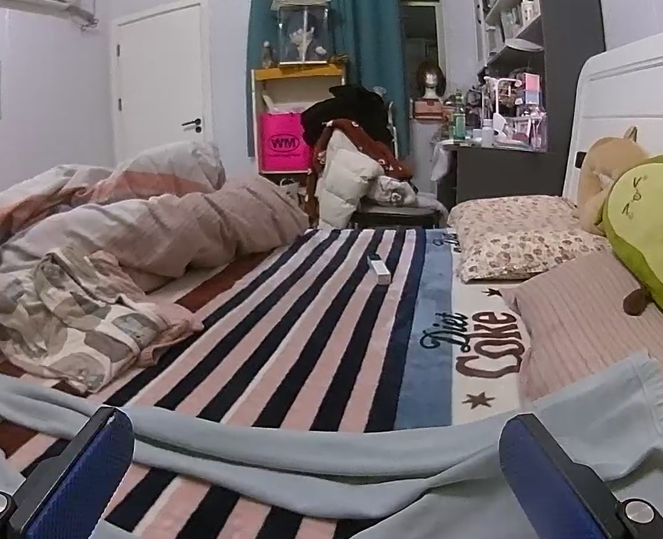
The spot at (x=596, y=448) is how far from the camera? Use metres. The spot at (x=596, y=448) has a depth from the camera of 0.30 m.
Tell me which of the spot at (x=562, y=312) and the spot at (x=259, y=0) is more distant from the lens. Seen from the camera, of the spot at (x=562, y=312) and the spot at (x=259, y=0) the further one is the spot at (x=259, y=0).
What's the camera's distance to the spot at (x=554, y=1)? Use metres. The spot at (x=554, y=1) has a depth from the camera of 1.21 m.
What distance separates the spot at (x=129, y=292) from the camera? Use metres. From where the picture was taken, the spot at (x=129, y=292) is about 0.78 m away.
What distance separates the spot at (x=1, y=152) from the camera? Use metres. Judging by eye, the spot at (x=1, y=152) is 2.19 m from the camera.
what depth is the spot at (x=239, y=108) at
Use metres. The camera is separated from the spot at (x=239, y=108) by 3.13 m.
